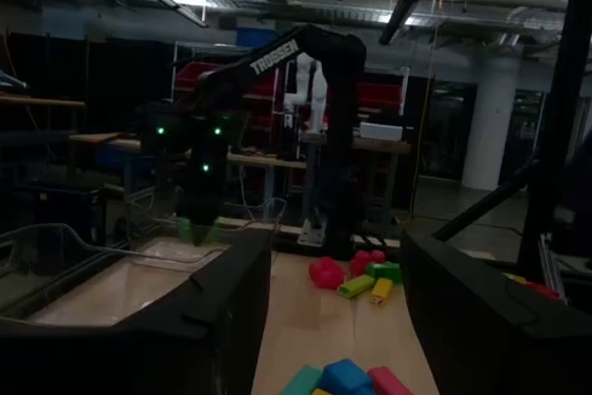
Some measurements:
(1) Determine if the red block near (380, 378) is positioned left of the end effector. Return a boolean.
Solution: false
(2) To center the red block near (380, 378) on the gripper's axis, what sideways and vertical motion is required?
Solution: right by 67 millimetres, down by 271 millimetres
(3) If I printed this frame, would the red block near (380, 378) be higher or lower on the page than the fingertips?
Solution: lower
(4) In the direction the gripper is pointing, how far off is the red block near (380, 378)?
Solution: 211 millimetres
